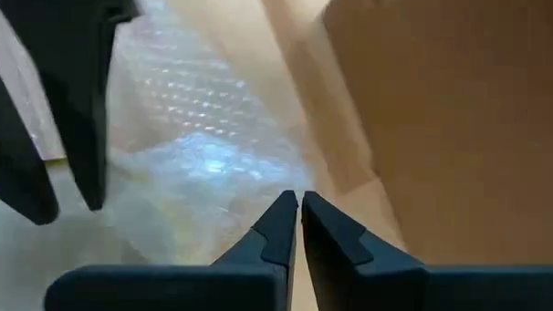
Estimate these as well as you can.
[request] Say which is more distant from the camera: point (200, 244) or point (7, 139).
1. point (7, 139)
2. point (200, 244)
[reply] 2
[request] Kindly provide the distance between point (386, 91) and point (200, 244).
1. 173 mm
2. 80 mm
[reply] 1
[request] Report the depth value at point (357, 73).
1. 56 mm
2. 238 mm
3. 116 mm
4. 27 mm
[reply] 2
[request] Please tell me the depth of point (495, 52) as seen from the camera.
1. 21 mm
2. 146 mm
3. 40 mm
4. 76 mm
[reply] 2
[request] Distance from point (422, 172) to point (7, 139)?
1. 400 mm
2. 222 mm
[reply] 2
[request] Depth estimate for point (422, 172), please.
1. 212 mm
2. 365 mm
[reply] 1
[request] Depth estimate for point (193, 18), please.
1. 117 mm
2. 63 mm
3. 220 mm
[reply] 3
